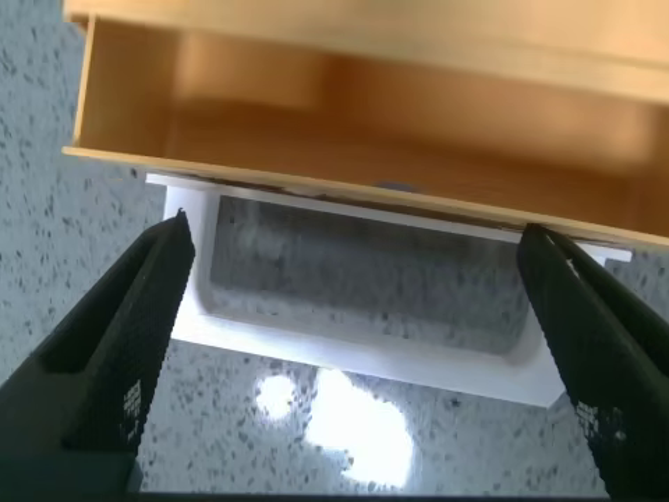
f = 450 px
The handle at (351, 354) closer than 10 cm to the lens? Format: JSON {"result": false}
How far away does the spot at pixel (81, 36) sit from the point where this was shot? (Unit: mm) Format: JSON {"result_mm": 192}
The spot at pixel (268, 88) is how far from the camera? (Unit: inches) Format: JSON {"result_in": 7.3}
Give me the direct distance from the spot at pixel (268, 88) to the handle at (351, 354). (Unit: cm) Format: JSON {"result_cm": 11.6}
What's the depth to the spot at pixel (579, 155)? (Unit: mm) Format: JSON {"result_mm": 183}
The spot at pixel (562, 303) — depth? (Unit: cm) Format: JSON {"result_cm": 10.4}
